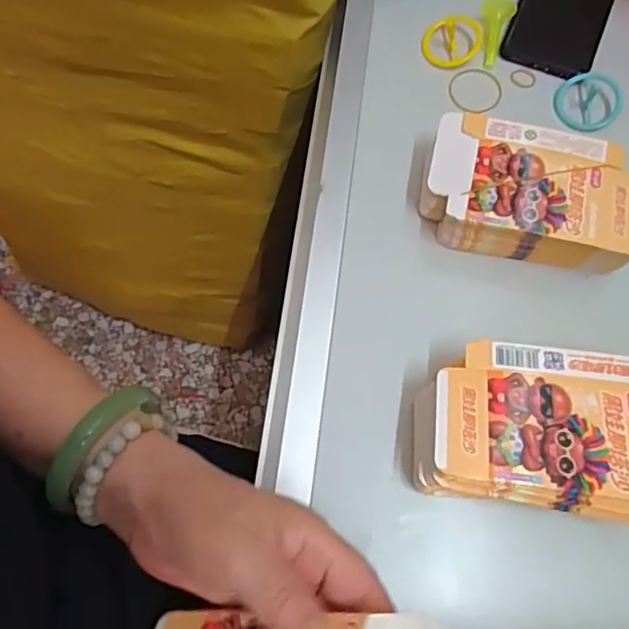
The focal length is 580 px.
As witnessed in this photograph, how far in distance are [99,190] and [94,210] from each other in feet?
0.174

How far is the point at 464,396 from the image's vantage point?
13.69 inches

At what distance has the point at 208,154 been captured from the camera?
66.0 centimetres

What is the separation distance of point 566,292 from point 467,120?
0.165m

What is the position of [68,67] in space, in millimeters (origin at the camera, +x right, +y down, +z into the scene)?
(-258, -260, 588)

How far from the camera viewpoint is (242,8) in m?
0.485

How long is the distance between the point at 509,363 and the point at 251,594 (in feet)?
0.645

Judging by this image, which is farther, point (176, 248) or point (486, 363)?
point (176, 248)

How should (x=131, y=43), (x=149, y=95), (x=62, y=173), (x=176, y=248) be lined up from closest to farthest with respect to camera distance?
(x=131, y=43) → (x=149, y=95) → (x=62, y=173) → (x=176, y=248)

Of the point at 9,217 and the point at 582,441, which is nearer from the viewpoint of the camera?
the point at 582,441

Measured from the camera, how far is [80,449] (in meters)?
0.300

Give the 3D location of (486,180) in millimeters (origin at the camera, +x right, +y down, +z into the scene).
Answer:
(120, -94, 401)

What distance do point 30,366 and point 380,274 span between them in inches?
11.50

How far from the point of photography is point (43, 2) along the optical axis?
51.2 centimetres

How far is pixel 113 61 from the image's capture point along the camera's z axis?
1.855 ft

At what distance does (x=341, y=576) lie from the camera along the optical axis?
11.19 inches

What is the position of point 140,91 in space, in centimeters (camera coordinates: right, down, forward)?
(-18.5, -23.7, 59.6)

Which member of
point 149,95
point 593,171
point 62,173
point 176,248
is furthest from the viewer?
point 176,248

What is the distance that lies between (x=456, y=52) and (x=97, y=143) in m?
0.433

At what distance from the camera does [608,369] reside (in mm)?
350

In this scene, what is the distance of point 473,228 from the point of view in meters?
0.402

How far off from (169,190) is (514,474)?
1.838 feet

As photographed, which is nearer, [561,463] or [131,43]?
[561,463]
